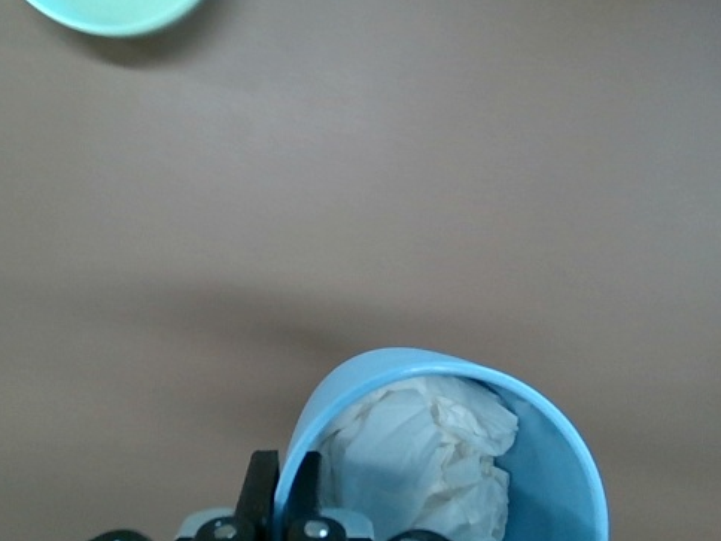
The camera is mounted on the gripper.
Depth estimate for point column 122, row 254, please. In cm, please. 38.6cm.
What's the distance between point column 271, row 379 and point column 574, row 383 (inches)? 9.0in.
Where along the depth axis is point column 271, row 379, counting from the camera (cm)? 41.3cm.
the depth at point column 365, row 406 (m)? 0.178m.
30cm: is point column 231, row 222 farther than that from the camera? Yes.
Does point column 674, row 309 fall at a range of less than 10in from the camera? No.
